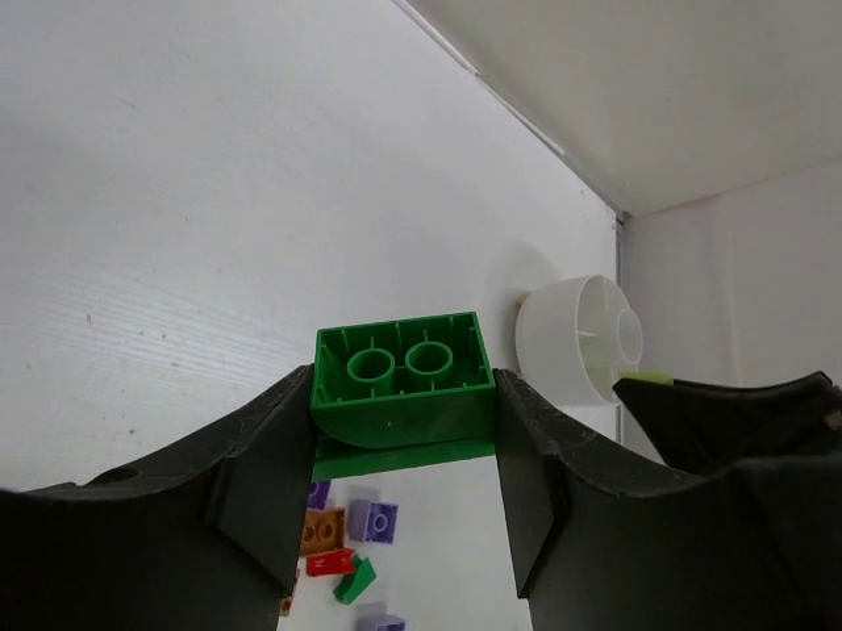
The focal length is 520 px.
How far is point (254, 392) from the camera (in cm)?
37.5
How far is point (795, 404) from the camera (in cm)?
28.7
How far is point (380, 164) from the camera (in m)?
0.50
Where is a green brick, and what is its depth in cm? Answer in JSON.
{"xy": [404, 381], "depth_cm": 14.5}
